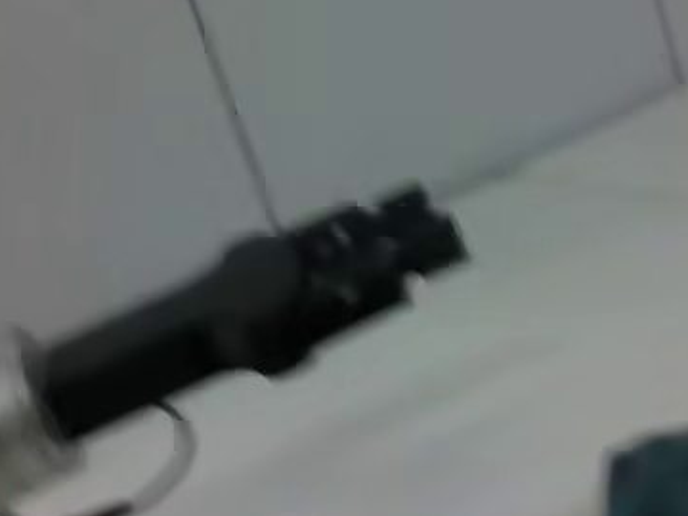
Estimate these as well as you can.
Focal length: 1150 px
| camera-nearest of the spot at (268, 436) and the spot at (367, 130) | spot at (268, 436) |
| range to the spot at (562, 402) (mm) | 542 |
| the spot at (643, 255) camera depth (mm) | 680 |
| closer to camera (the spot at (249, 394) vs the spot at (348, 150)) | spot at (249, 394) |
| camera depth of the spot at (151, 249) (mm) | 872 |
